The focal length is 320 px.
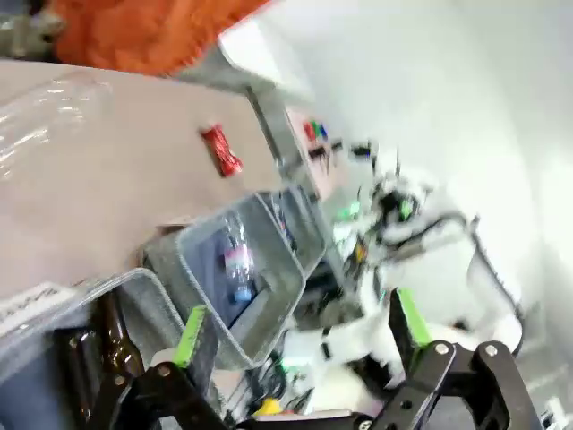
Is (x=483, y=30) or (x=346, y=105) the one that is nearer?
(x=483, y=30)

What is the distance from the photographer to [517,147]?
272.9 centimetres

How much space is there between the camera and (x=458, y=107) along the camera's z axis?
287.6 centimetres

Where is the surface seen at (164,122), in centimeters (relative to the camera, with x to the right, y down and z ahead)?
(-23.6, -18.8, 57.7)

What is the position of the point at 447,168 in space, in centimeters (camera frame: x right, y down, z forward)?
(165.7, -52.8, 304.6)

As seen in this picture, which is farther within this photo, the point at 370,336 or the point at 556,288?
the point at 556,288

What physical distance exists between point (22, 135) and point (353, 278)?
197.8cm

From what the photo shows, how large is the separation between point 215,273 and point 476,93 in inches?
131.57

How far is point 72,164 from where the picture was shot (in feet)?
1.186

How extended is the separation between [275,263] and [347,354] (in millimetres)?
400

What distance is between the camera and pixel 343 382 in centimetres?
111.5

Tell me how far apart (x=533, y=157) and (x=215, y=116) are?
9.997 ft

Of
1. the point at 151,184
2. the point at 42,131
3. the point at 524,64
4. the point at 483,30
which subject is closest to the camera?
the point at 42,131

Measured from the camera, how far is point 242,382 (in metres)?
0.746

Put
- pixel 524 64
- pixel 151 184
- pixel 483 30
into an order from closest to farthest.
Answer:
pixel 151 184
pixel 524 64
pixel 483 30

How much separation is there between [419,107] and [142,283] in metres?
3.323

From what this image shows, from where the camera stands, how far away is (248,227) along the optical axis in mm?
659

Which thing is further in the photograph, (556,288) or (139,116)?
(556,288)

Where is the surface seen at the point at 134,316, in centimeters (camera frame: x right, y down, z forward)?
(-18.7, 11.9, 35.7)

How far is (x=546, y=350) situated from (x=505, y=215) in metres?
1.826

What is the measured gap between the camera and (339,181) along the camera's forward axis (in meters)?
2.517

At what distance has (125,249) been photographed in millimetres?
412

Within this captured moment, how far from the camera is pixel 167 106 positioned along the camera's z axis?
0.602 metres
